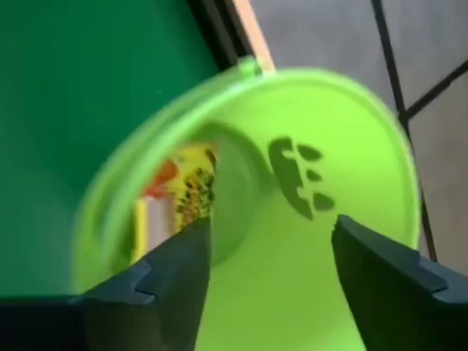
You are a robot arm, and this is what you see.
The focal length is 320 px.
Suppose the yellow-and-pink packet at (180,195) is slid to the right in the camera's view while the gripper stays still. Relative to the gripper, is the yellow-and-pink packet at (180,195) moving away from it or toward it?
Toward it
If this photo were printed on thin paper and viewed from the printed side, on which side would the green bucket at (368,127) be: right or left?
Right
